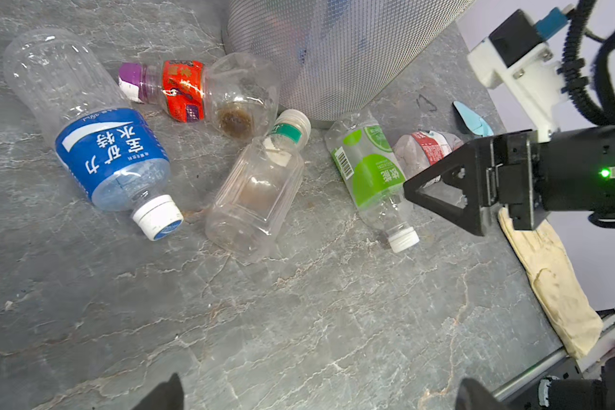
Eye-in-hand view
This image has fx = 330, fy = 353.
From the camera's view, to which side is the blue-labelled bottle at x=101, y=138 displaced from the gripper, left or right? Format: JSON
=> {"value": "left"}
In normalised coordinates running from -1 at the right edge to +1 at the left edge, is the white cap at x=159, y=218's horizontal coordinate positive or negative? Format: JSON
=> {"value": "positive"}
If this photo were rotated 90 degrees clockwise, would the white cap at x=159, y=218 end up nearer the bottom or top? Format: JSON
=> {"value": "top"}
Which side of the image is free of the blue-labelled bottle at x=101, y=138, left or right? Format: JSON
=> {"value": "right"}
